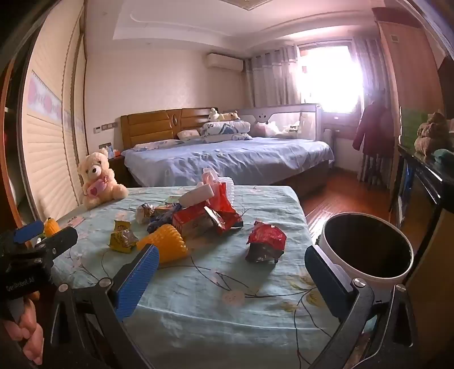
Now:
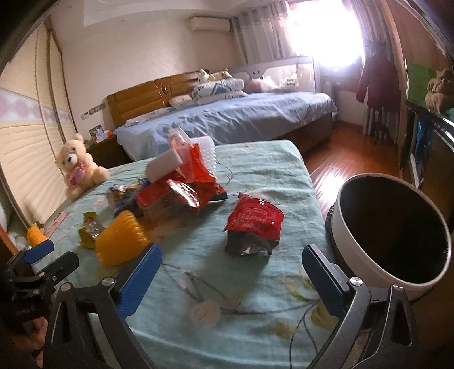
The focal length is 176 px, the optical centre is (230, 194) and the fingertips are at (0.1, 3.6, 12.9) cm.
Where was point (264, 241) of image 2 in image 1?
[272, 254]
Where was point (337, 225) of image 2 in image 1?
[323, 247]
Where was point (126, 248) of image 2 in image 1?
[168, 252]
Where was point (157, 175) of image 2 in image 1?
[195, 202]
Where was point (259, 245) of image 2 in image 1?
[269, 255]
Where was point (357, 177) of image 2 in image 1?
[340, 214]
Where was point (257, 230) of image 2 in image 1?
[271, 243]
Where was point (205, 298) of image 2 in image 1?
[232, 288]
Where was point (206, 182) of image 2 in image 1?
[230, 212]
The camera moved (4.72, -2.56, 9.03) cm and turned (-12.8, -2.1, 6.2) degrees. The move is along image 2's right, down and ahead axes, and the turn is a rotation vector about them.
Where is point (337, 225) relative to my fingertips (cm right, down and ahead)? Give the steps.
Same point in image 1: (323, 247)
Lens distortion: too large to triangulate
Depth by eye ≈ 16.1 cm
Right of the camera ≈ 11.5 cm
Down from the camera ≈ 3.3 cm
From the fingertips = (right, down, depth) − fingertips = (11.5, 3.3, 16.1) − (0.1, 3.6, 12.9) = (11.4, -0.3, 3.2) cm
Between the fingers? no
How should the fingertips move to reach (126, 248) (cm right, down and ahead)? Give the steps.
Same point in image 1: (168, 252)
Lens distortion: too large to triangulate
Depth by eye ≈ 17.9 cm
Right of the camera ≈ -12.8 cm
Down from the camera ≈ 6.6 cm
From the fingertips = (right, down, depth) − fingertips = (-12.8, 6.6, 17.9) − (0.1, 3.6, 12.9) = (-12.9, 3.0, 5.0) cm
Between the fingers? no
